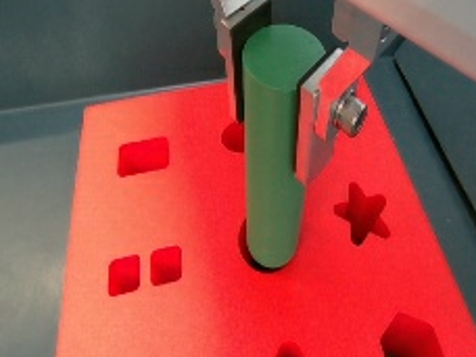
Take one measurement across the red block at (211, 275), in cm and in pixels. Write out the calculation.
Actual size ≈ 23.2 cm
Endpoints: (65, 275), (451, 275)
Size in the image = 451 - 65 = 386 px
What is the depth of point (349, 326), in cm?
18.2
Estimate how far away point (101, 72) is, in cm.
32.0
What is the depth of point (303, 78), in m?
0.12
